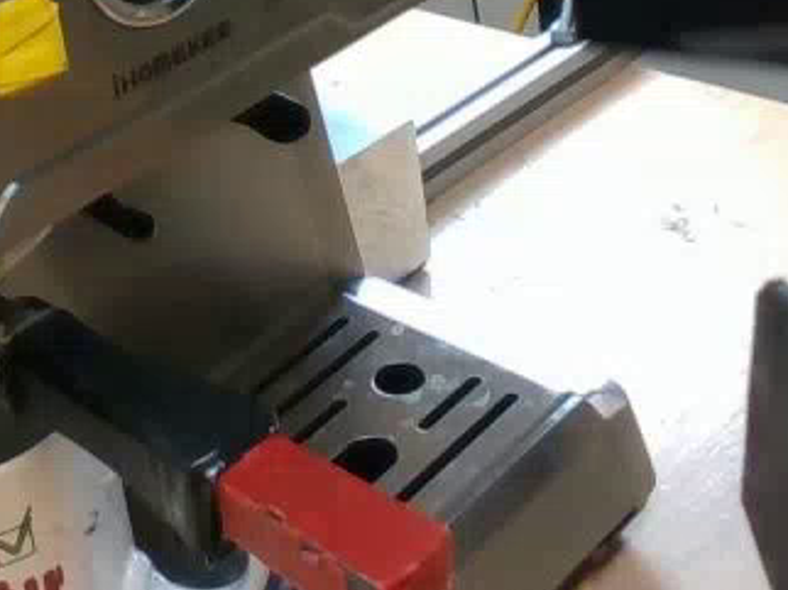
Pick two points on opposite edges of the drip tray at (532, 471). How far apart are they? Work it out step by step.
Physical span ≈ 13.9 cm
Edges: (356, 284), (574, 571)
Span in pixels = sqrt((574 - 356)^2 + (571 - 284)^2) = 360 px
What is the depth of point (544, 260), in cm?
68.8
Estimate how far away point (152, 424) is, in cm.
31.4
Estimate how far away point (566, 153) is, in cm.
77.2
